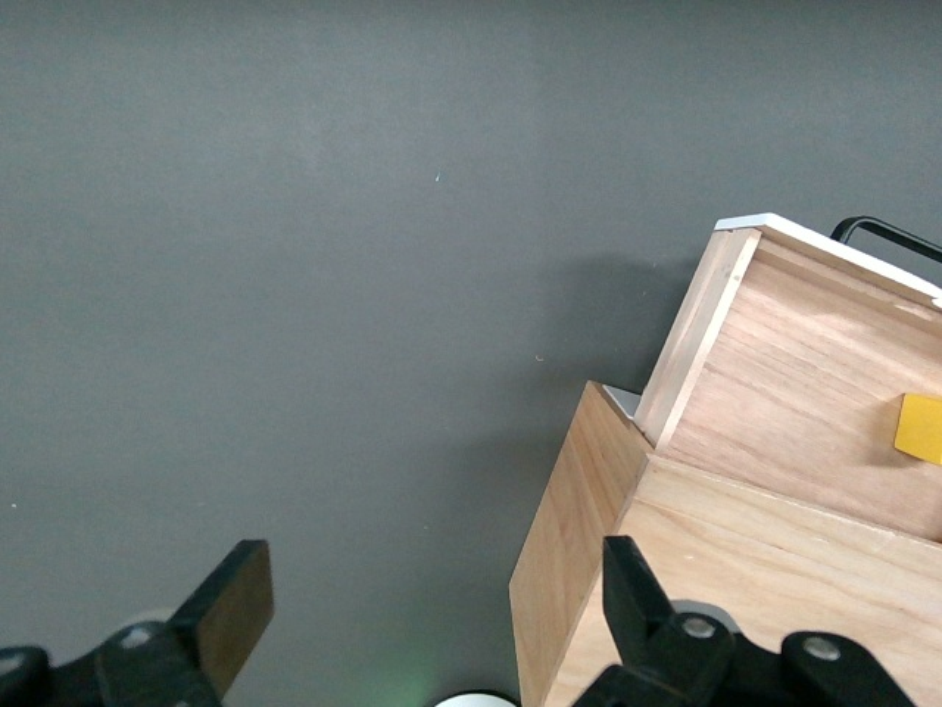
The in-plane displacement between the gripper axis and the handle located at (x=872, y=224) amounts to 30.5cm right and 14.0cm up.
The fingertips would draw level with the handle located at (x=872, y=224) after a forward move of 27.1cm.
